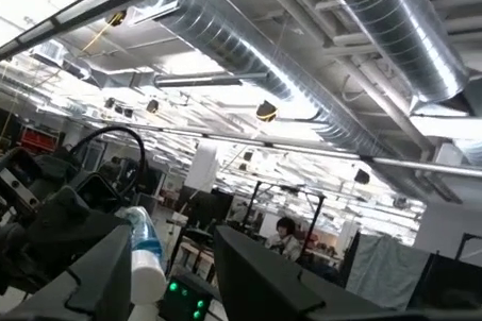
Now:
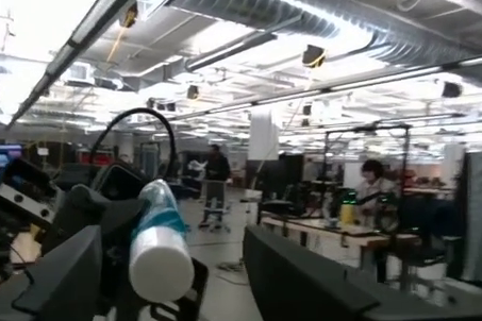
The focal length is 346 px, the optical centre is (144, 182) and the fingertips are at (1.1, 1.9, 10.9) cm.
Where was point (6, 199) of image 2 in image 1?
[6, 182]
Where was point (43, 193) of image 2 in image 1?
[30, 183]
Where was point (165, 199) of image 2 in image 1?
[149, 228]
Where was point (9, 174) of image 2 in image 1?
[11, 161]
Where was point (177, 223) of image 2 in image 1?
[157, 250]
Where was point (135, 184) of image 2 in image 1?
[107, 195]
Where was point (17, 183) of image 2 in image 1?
[17, 171]
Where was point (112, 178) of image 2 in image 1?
[88, 184]
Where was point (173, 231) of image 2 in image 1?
[154, 255]
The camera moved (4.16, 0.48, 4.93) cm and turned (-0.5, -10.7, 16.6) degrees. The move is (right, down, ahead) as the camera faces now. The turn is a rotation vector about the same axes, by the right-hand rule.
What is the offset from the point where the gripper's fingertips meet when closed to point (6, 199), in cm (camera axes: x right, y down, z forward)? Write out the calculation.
Same point in image 1: (6, 182)
Lens distortion: small
With the camera's turn undone = (6, 182) rotated by (0.5, 10.7, -16.6) degrees = (81, 207)
Disparity in x = 81 - 6 = 75 px
Pixels from centre = 81 - 144 = -63 px
Depth = (focal length * move right - pixels from centre * move ahead) / disparity = (346 * 4.16 - (-63) * 4.93) / 75 = (1439.36 - (-310.59)) / 75 = 1749.95 / 75 = 23.3 cm
Right of the camera = (x - centre x) * depth / focal length = (6 - 144) * 23.3 / 346 = -9.3 cm
Down from the camera = (y - centre y) * depth / focal length = (199 - 182) * 23.3 / 346 = 1.1 cm
Offset = (right, down, depth) - fingertips = (-9.3, 1.1, 23.3) - (1.1, 1.9, 10.9) = (-10.4, -0.8, 12.4) cm
Between the fingers? no
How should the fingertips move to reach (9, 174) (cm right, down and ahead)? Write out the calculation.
Same point in image 1: (11, 161)
Lens distortion: small
With the camera's turn undone = (11, 161) rotated by (0.5, 10.7, -16.6) degrees = (79, 187)
Disparity in x = 79 - 9 = 70 px
Pixels from centre = 79 - 144 = -65 px
Depth = (focal length * move right - pixels from centre * move ahead) / disparity = (346 * 4.16 - (-65) * 4.93) / 70 = (1439.36 - (-320.45)) / 70 = 1759.81 / 70 = 25.1 cm
Right of the camera = (x - centre x) * depth / focal length = (9 - 144) * 25.1 / 346 = -9.8 cm
Down from the camera = (y - centre y) * depth / focal length = (174 - 182) * 25.1 / 346 = -0.6 cm
Offset = (right, down, depth) - fingertips = (-9.8, -0.6, 25.1) - (1.1, 1.9, 10.9) = (-10.9, -2.5, 14.2) cm
Between the fingers? no
